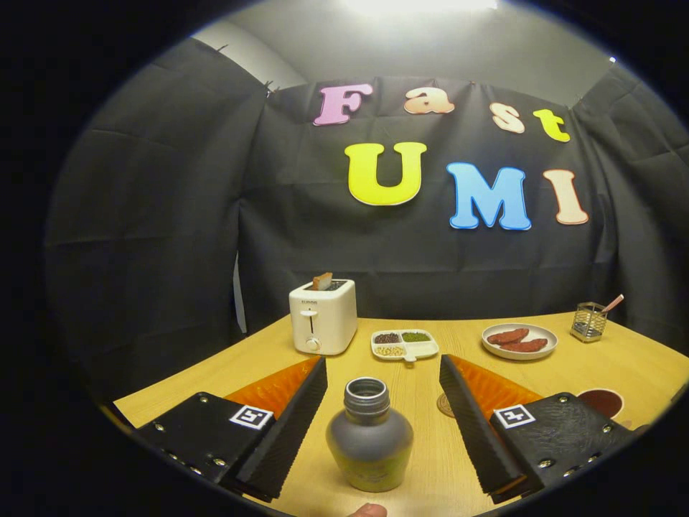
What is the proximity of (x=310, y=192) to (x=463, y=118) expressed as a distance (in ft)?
2.581

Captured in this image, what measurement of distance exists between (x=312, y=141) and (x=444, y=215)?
0.664 m

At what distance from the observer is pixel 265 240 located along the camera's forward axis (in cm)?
90.8

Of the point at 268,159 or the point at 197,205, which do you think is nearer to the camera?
the point at 197,205

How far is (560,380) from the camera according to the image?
219mm

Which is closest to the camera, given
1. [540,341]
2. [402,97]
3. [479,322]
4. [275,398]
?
[275,398]

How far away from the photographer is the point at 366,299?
2.632ft

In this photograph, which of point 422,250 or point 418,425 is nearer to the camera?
point 418,425

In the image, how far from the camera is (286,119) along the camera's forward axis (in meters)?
0.941

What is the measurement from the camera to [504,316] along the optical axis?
680mm

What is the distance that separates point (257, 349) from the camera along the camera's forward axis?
505mm

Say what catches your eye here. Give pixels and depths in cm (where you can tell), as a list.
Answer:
- coaster (445, 406)
- wire holder (589, 322)
- cup (601, 402)
- divided dish (405, 345): 47.7 cm
- plate (519, 340): 40.2 cm
- toaster (323, 317): 45.7 cm

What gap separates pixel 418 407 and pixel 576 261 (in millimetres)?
933

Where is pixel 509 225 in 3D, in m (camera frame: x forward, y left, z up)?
(0.707, -0.598, 0.148)

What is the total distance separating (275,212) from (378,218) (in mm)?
408

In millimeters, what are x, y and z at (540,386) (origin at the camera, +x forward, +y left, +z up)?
(233, -319, -253)

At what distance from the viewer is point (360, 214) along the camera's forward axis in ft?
2.727

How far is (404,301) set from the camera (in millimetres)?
770
